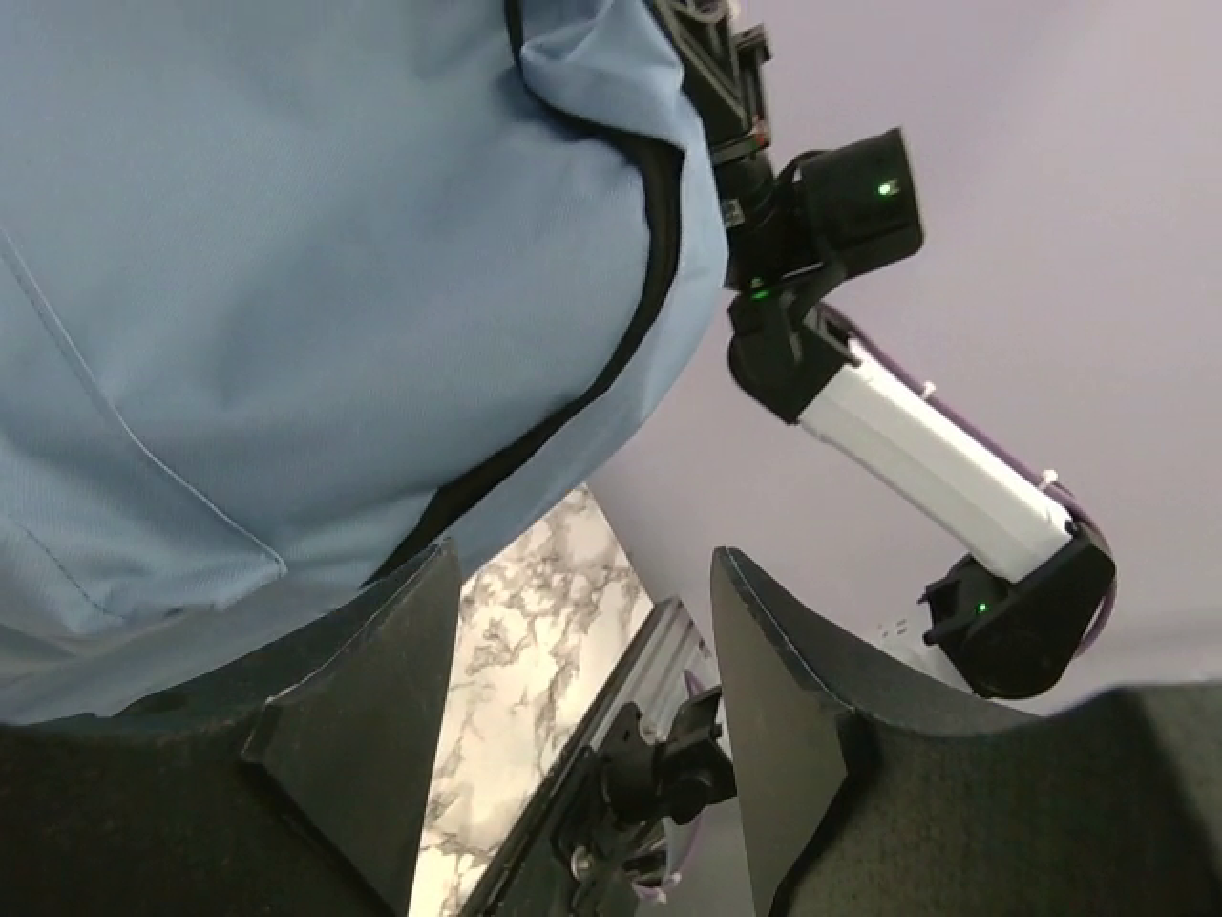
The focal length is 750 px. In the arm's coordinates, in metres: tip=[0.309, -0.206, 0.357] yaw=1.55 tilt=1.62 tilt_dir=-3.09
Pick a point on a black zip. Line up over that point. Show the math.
Black zip: pixel (659, 161)
Going straight down, the gripper lands: left of the image
Offset right in the image ≈ 0.004 m
Offset up in the image ≈ 0.165 m
Image right, in the arm's axes = (cos(yaw), sin(yaw)) = (cos(1.55), sin(1.55)) = (0.021, 1.000)
Image up, in the arm's axes = (-sin(yaw), cos(yaw)) = (-1.000, 0.021)
Move = offset right × image right + offset up × image up = 0.004 × (0.021, 1.000) + 0.165 × (-1.000, 0.021) = (-0.165, 0.007) m
Goal = tip + move = (0.309, -0.206) + (-0.165, 0.007) = (0.144, -0.199) m
Distance to move = √((-0.165)² + 0.007²) = 0.165 m
Lined up to begin with (within 0.02 m)? 0.165 ≥ 0.02, so no
